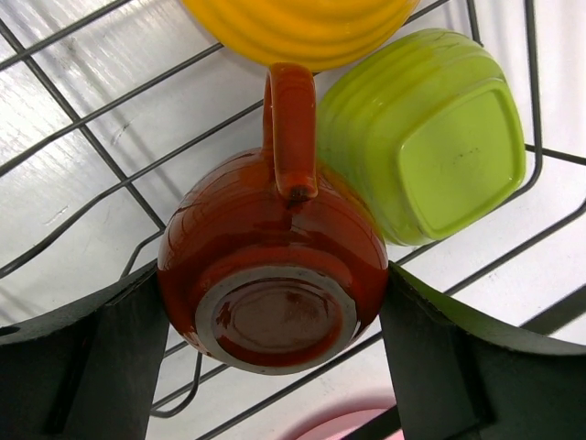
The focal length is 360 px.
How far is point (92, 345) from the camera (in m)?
0.084
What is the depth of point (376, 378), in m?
0.319
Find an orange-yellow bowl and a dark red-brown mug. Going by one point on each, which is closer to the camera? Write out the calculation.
Orange-yellow bowl: at (320, 36), depth ~ 14.4 cm
Dark red-brown mug: at (273, 252), depth ~ 9.6 cm
Compare the depths: 9.6 < 14.4
Closer: dark red-brown mug
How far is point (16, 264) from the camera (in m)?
0.188
